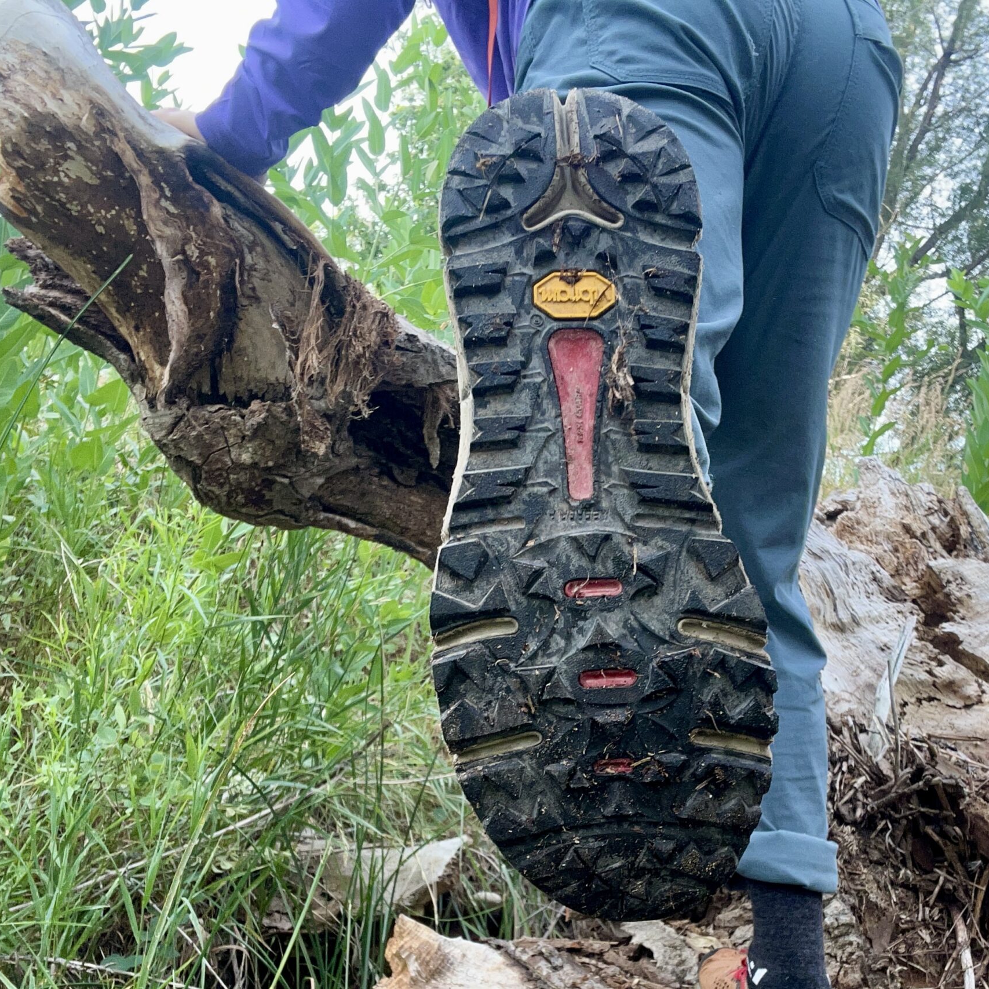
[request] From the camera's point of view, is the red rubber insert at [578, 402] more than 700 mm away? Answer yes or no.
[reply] No
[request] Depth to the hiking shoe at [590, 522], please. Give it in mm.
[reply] 476
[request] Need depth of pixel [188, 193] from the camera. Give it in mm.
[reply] 653
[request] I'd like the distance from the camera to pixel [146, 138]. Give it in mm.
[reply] 639
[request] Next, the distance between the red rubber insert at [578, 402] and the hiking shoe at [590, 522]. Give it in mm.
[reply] 44
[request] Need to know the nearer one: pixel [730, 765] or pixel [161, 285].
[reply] pixel [730, 765]
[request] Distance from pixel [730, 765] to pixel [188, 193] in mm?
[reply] 367
